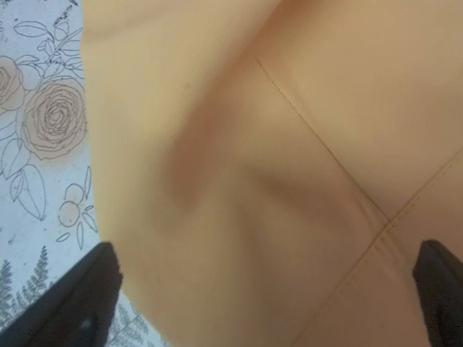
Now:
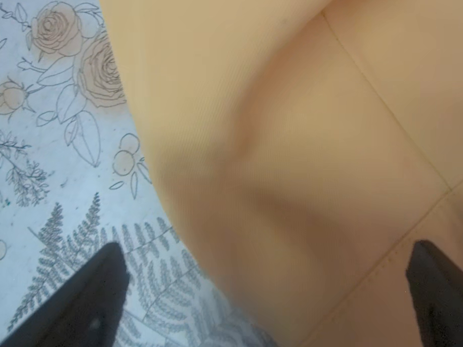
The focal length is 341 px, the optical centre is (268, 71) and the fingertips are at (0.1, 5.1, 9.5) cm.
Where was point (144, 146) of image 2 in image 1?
[94, 185]
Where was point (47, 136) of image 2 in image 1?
out of view
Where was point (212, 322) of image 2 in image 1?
out of view
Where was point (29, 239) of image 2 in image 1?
out of view
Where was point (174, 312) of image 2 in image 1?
out of view
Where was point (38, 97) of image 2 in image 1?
out of view
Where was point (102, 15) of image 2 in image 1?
[43, 66]
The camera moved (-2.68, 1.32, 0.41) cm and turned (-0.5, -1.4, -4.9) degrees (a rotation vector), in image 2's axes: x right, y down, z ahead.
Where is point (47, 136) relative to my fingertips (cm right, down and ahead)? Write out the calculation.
In image 1: out of view, so can't triangulate
Depth ≈ 16.4 cm
Right of the camera ≈ -10.6 cm
Down from the camera ≈ 2.9 cm
Offset = (right, down, depth) − fingertips = (-10.6, 2.9, 16.4) − (0.1, 5.1, 9.5) = (-10.7, -2.2, 6.9) cm
If I closed now, would that point be between the fingertips? no
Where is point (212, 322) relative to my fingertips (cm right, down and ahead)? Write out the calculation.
In image 1: out of view, so can't triangulate
Depth ≈ 13.4 cm
Right of the camera ≈ -2.2 cm
Down from the camera ≈ 9.3 cm
Offset = (right, down, depth) − fingertips = (-2.2, 9.3, 13.4) − (0.1, 5.1, 9.5) = (-2.3, 4.2, 3.9) cm
If I closed now, would that point be between the fingertips? no
